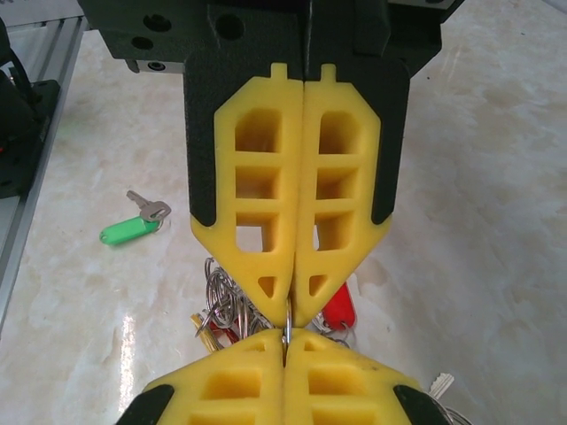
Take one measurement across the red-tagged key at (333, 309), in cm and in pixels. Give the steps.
Actual size: about 2.2 cm
Edge pixels: (323, 312), (352, 304)
Size in pixels = sqrt((352 - 323)^2 + (312 - 304)^2) = 30 px
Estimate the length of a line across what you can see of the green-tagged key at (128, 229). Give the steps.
Actual size: about 4.6 cm
Edge pixels: (100, 240), (153, 221)
Size in pixels = sqrt((153 - 100)^2 + (240 - 221)^2) = 56 px
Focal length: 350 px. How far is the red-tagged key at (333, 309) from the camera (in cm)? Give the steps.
Distance = focal length * actual size / size in pixels = 350 * 2.2 / 30 = 25.7 cm
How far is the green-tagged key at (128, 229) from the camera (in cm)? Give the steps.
Distance = focal length * actual size / size in pixels = 350 * 4.6 / 56 = 28.7 cm
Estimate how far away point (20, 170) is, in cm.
34.8
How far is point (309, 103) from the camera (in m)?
0.08
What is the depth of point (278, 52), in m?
0.08
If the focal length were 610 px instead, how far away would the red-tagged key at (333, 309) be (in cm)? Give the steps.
Distance = focal length * actual size / size in pixels = 610 * 2.2 / 30 = 44.7 cm
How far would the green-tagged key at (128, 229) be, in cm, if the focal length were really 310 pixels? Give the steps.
Distance = focal length * actual size / size in pixels = 310 * 4.6 / 56 = 25.5 cm
